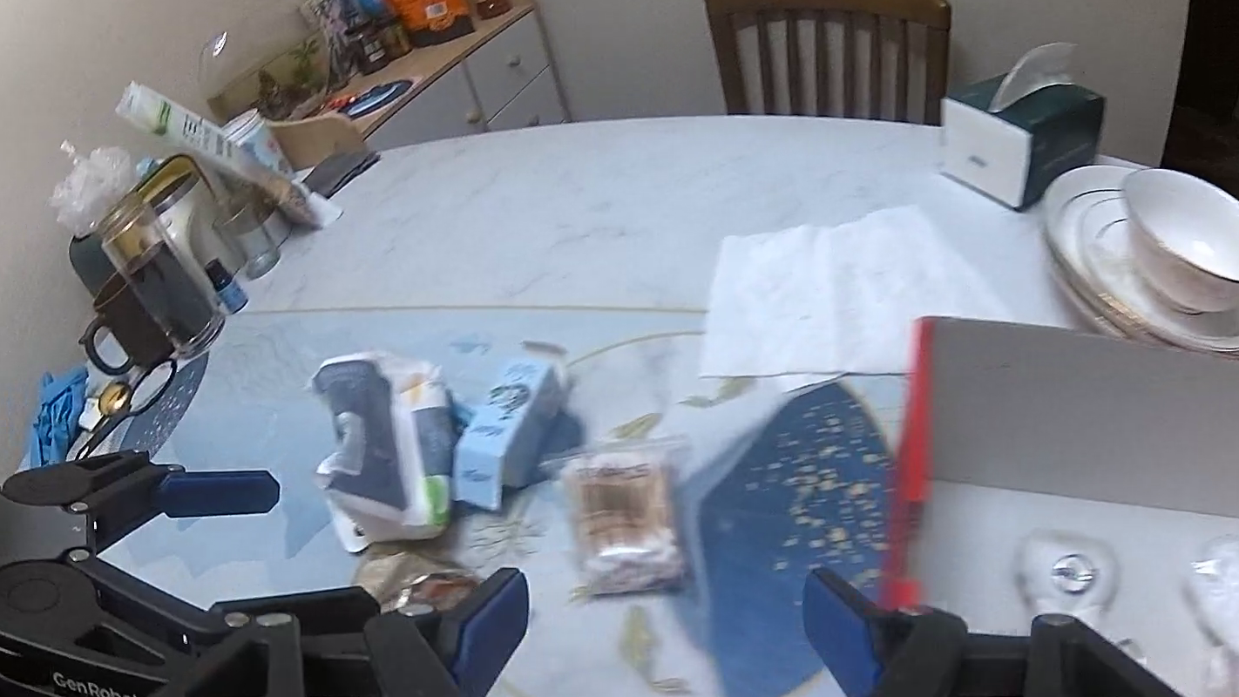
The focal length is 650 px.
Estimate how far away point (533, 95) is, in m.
1.13
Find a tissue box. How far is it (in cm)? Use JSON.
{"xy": [1023, 140], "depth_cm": 38.3}
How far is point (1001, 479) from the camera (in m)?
0.28
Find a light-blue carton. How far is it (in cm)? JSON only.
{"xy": [509, 436], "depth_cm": 33.5}
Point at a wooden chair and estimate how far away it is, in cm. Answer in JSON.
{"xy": [827, 44], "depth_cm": 99.7}
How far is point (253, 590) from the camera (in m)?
0.34
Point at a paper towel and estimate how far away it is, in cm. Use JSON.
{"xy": [822, 288], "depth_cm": 40.4}
